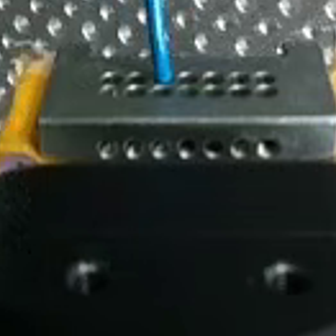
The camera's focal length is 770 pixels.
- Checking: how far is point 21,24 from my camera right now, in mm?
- 396 millimetres.
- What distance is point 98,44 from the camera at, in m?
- Maybe 0.381 metres.
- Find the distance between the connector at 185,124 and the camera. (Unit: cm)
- Somewhere near 11.8 centimetres.
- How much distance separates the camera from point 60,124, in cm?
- It's 11.9 centimetres away.
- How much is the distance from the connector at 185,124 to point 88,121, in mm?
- About 15 millimetres, straight-line.
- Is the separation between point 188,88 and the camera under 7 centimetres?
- No.
